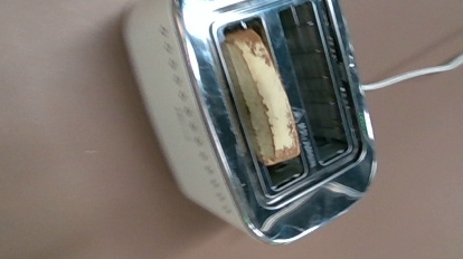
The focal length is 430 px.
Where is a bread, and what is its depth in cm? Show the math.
Position in the image: (271, 128)
Opposite edges: (243, 29), (280, 162)
Span in pixels = sqrt((280 - 243)^2 + (162 - 29)^2) = 138 px
Real span ≈ 10.8 cm
Depth = focal length * real span / span in pixels = 430 * 10.8 / 138 = 33.7 cm
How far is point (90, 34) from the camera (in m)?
0.445
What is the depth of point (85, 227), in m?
0.457
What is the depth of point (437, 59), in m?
0.707
